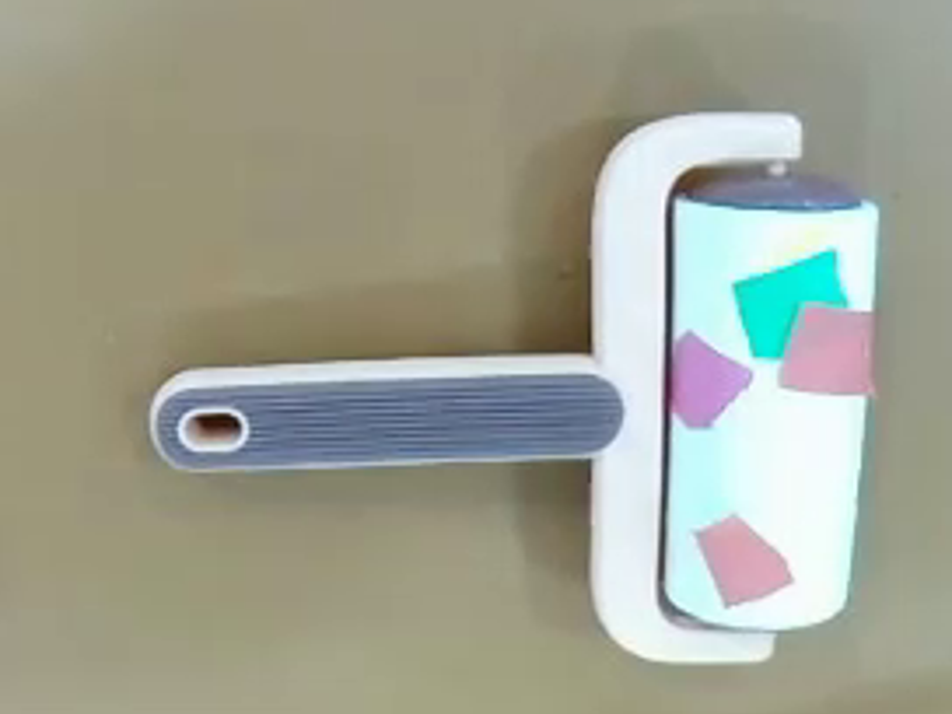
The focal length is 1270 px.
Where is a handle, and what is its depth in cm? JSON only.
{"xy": [292, 418], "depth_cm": 29.2}
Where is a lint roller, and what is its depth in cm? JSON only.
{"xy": [719, 393], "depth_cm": 27.7}
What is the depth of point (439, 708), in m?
0.347
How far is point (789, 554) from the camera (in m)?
0.288
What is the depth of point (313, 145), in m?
0.289
